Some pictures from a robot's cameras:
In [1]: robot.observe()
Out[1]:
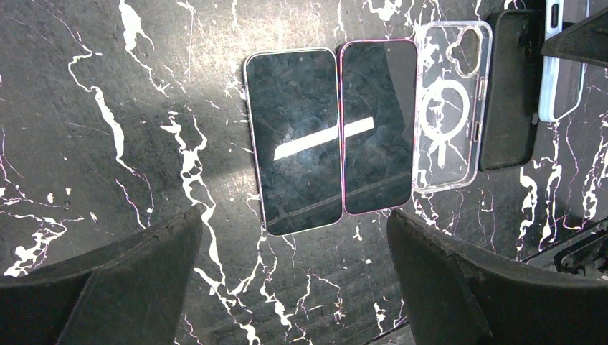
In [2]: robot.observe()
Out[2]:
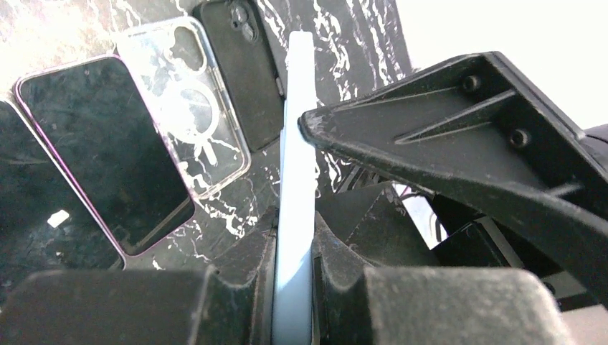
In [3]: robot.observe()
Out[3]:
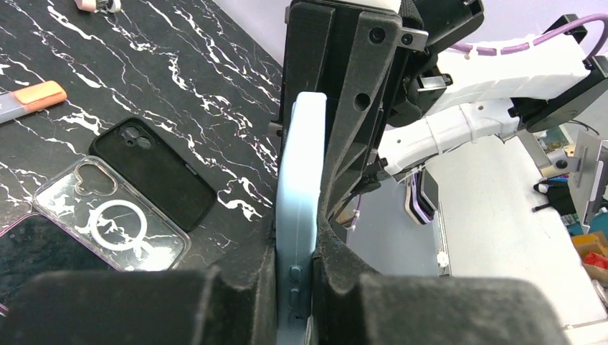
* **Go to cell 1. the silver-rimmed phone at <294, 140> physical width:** 3 in.
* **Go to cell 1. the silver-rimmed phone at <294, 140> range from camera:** 10 in.
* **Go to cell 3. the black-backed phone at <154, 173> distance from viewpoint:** 15 in.
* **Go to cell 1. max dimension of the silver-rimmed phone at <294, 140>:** 6 in.
